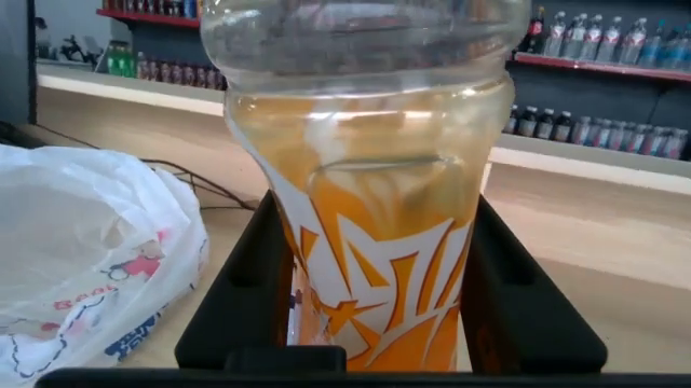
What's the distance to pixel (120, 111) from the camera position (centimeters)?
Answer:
It's about 66.0 centimeters away.
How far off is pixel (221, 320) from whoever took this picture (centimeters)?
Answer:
Roughly 7.0 centimeters.
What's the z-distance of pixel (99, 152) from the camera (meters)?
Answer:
Roughly 0.420 meters from the viewpoint.
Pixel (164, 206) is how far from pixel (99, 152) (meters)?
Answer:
It's about 0.103 meters.
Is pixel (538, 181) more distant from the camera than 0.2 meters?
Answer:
Yes
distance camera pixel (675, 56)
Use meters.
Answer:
About 1.480 meters.
